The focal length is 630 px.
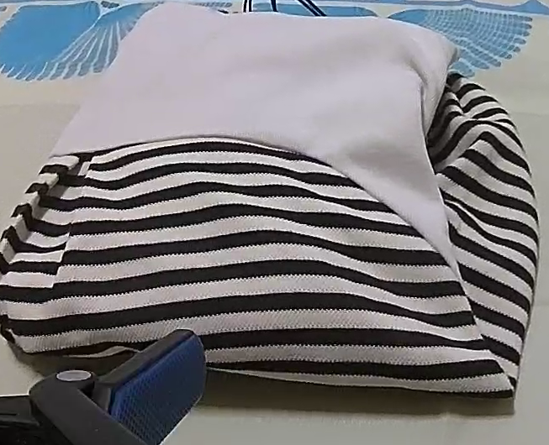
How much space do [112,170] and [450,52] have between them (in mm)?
221

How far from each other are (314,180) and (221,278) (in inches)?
2.78

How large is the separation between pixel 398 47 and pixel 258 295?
19.0cm

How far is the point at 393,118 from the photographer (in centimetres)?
33.3

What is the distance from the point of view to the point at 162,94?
370mm

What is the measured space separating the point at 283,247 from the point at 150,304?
66mm

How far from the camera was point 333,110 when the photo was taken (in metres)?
0.34

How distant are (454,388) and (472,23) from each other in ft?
1.25

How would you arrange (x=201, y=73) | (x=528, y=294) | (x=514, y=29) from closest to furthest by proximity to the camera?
(x=528, y=294) < (x=201, y=73) < (x=514, y=29)

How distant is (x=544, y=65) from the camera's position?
47.4 cm

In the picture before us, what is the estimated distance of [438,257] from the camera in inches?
11.55

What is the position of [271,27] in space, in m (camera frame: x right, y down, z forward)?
(-0.004, -0.127, 0.401)

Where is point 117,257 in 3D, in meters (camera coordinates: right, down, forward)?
(-0.075, 0.017, 0.294)

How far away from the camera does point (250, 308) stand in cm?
27.5

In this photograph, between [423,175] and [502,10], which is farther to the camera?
[502,10]

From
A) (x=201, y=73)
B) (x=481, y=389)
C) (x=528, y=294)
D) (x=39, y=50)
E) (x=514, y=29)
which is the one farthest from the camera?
(x=39, y=50)

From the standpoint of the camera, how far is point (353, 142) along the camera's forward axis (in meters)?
0.33

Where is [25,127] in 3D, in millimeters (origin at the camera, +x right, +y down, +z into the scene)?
(-212, -76, 498)

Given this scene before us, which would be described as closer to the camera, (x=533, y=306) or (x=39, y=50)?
(x=533, y=306)

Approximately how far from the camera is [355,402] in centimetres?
29.2

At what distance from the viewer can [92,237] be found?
301 mm

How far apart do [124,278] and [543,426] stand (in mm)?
207

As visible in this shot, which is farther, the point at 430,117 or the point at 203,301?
the point at 430,117
